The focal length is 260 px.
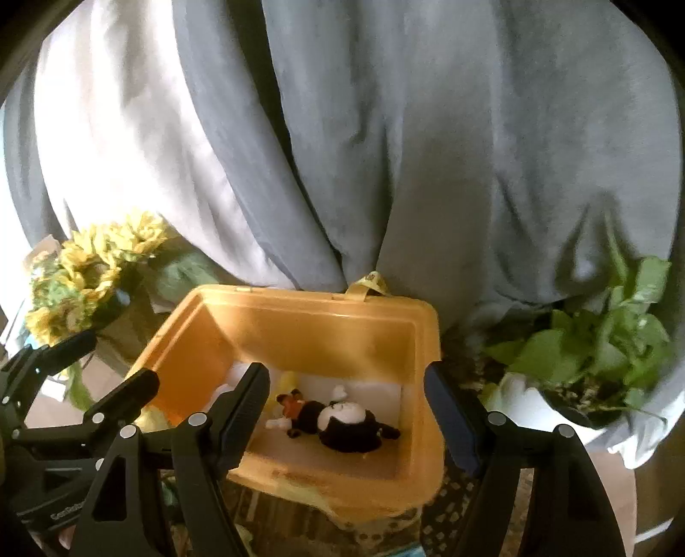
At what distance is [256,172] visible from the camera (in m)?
0.216

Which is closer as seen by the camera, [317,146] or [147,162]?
[317,146]

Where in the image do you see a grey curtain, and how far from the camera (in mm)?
(428, 150), 158 mm

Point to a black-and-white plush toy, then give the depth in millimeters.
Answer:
(342, 422), 236 millimeters

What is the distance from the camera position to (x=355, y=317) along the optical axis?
0.893 feet

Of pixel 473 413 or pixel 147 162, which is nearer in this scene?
pixel 473 413

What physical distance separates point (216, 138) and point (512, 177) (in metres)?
0.310

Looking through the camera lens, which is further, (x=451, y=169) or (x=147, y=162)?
(x=147, y=162)

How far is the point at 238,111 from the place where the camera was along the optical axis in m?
0.174

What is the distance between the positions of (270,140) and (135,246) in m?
0.196

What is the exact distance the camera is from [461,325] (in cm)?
33.9

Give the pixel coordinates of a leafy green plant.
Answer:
(599,347)

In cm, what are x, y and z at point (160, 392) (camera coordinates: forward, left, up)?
(21.9, 20.2, -10.6)

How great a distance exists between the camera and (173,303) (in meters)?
0.280

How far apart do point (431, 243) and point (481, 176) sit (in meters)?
0.073

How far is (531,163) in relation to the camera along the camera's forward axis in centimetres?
19.0

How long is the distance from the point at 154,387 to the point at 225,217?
293mm

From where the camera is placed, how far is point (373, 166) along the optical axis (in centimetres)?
22.9

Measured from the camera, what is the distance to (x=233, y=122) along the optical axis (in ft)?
0.601

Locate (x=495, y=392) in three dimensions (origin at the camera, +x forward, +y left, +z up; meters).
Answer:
(0.188, -0.127, -0.084)
